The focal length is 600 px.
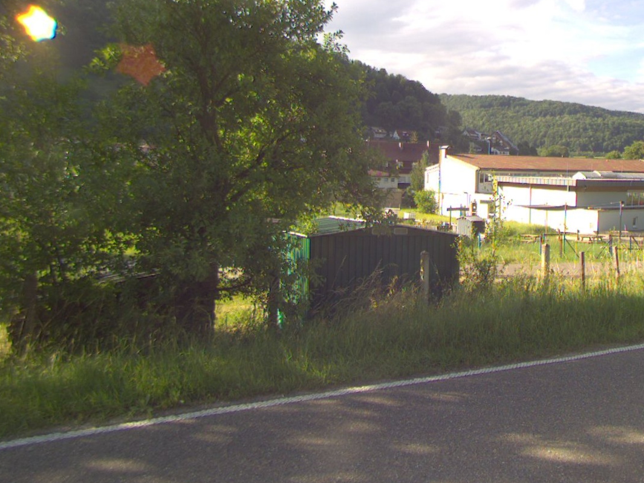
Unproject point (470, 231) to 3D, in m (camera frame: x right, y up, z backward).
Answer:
(2.35, 0.14, -9.24)

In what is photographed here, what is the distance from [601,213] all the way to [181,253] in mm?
54197

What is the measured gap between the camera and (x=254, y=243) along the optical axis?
6.98 metres

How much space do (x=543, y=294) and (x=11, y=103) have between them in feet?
19.1

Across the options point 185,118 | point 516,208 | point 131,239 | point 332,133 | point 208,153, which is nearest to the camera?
point 208,153

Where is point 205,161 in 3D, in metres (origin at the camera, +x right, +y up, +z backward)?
(-1.11, 0.76, -5.99)

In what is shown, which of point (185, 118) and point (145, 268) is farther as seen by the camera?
point (185, 118)

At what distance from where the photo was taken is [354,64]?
7.08m

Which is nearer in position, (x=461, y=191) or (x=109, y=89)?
(x=109, y=89)

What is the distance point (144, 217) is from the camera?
6.20 meters

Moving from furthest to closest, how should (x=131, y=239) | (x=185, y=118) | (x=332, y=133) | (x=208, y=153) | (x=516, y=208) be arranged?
(x=516, y=208) > (x=185, y=118) > (x=131, y=239) > (x=332, y=133) > (x=208, y=153)

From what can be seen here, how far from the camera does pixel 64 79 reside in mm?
7352

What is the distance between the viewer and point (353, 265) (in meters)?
8.86

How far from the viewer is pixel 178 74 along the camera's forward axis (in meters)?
7.44

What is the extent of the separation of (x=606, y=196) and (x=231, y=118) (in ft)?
189

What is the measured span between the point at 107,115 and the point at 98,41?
2.80 feet

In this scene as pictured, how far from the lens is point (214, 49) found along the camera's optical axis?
6.93 metres

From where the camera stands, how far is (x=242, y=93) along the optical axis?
7928 mm

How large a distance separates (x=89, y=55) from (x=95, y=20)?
1079 mm

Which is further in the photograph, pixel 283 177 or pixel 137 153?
pixel 137 153

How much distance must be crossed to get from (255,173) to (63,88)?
2.46 m

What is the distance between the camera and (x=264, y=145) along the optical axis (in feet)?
23.5

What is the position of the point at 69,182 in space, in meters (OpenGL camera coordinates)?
(-2.05, 0.48, -5.28)
